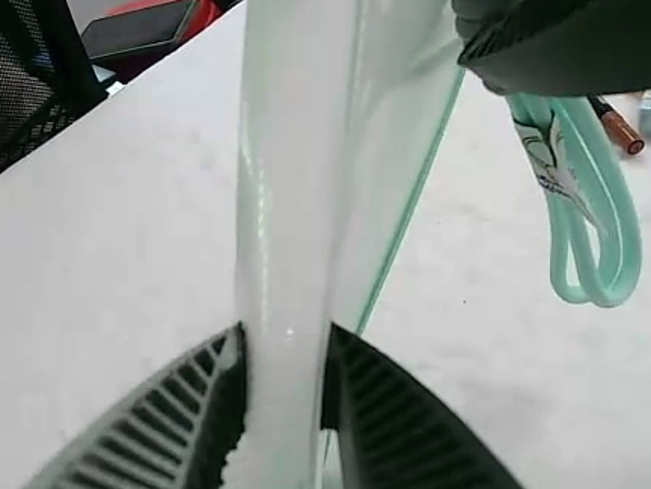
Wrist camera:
Estimate how far from the lens point (490, 387) is. In inches, please. 9.8 inches
Point (501, 430) to point (45, 160), how far? In inches, please. 13.1 inches
How far does the camera sit from point (501, 430)? In inches, please. 9.4 inches
Depth ordering question: point (48, 421) in front of point (204, 132) relative to the camera? Yes or no? Yes
Judging from the image, how far is point (48, 421) from point (204, 132)? In inches, please. 7.5 inches
Give me the depth of point (45, 160). In inches, please. 17.1 inches
In terms of distance from the camera, does point (424, 485) exceed point (145, 234)? Yes or no? No
